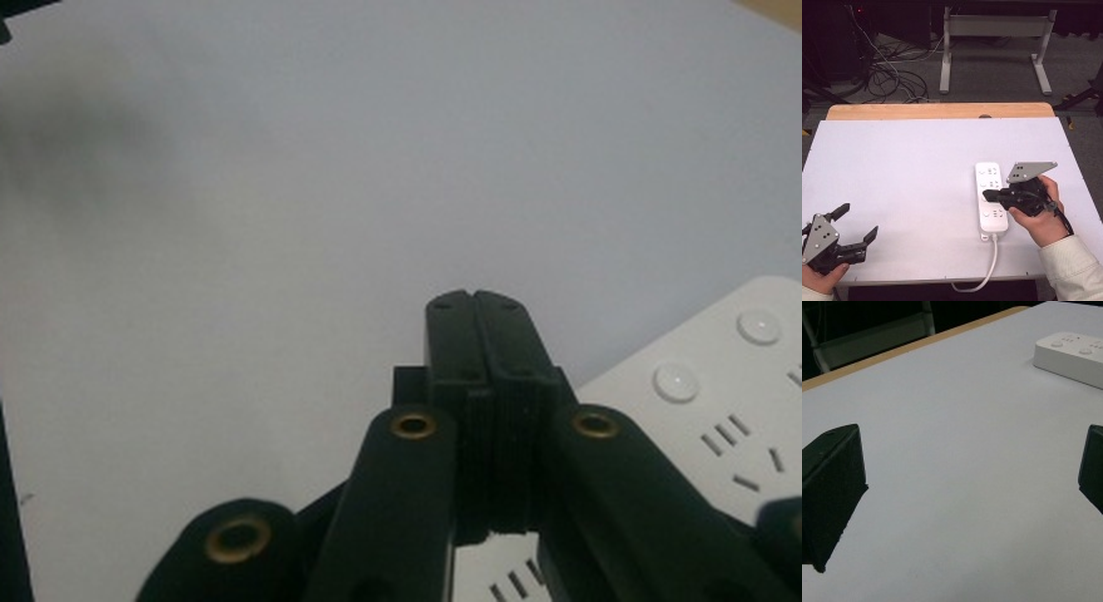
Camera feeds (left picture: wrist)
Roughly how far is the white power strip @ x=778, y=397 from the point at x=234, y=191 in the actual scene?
Around 26.6 centimetres
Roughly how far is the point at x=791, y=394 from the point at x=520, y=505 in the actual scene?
Around 15.9 centimetres
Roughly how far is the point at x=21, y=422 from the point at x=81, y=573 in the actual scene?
Around 7.3 centimetres
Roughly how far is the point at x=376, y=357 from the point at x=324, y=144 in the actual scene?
Around 14.7 centimetres
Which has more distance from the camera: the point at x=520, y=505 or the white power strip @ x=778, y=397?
The white power strip @ x=778, y=397
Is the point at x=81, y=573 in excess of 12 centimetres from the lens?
Yes
